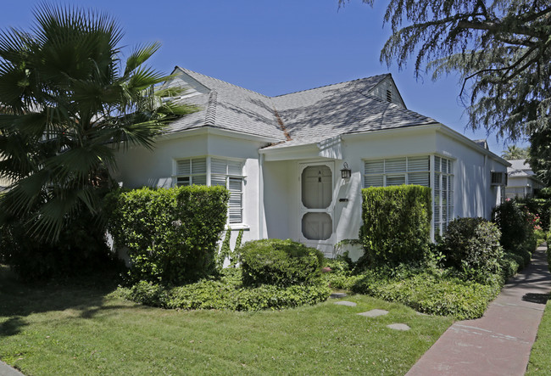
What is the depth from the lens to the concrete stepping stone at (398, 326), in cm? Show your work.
Edges: (387, 325), (410, 327)
Real size parallel to the image plane ~ 35.0 cm
Size in the image = sqrt((410 - 387)**2 + (327 - 325)**2) = 23 px
Focal length ~ 360 px
Depth = focal length * real size / size in the image = 360 * 35.0 / 23 = 547.8 cm
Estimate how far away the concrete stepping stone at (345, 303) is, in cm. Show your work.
Edges: (336, 301), (356, 305)
Real size parallel to the image plane ~ 38.7 cm
Size in the image = sqrt((356 - 336)**2 + (305 - 301)**2) = 20 px
Depth = focal length * real size / size in the image = 360 * 38.7 / 20 = 696.6 cm
